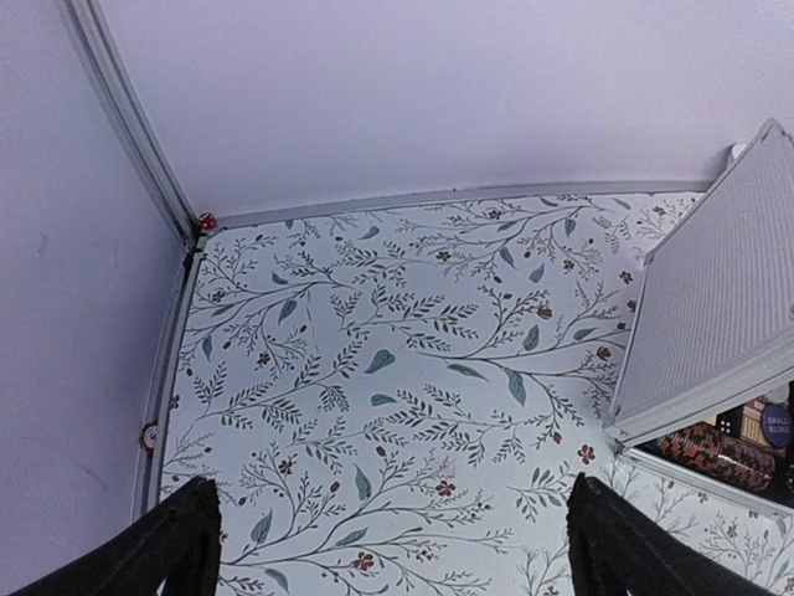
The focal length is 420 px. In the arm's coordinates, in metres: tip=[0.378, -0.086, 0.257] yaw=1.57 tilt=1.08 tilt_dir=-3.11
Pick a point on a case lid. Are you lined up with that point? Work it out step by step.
Case lid: at (712, 338)
Going straight down, the gripper lands at: (412, 545)
Gap right in the picture ≈ 0.191 m
Gap up in the picture ≈ 0.087 m
Picture right, in the arm's axes = (cos(yaw), sin(yaw)) = (cos(1.57), sin(1.57)) = (0.001, 1.000)
Picture up, in the arm's axes = (-sin(yaw), cos(yaw)) = (-1.000, 0.001)
Move = gap right * picture right + gap up * picture up = 0.191 * (0.001, 1.000) + 0.087 * (-1.000, 0.001) = (-0.087, 0.191) m
New position = tip + move = (0.378, -0.086) + (-0.087, 0.191) = (0.291, 0.105) m
Length of the move = sqrt((-0.087)^2 + 0.191^2) = 0.210 m
Lined up (within 0.02 m)? 0.210 >= 0.02, so no
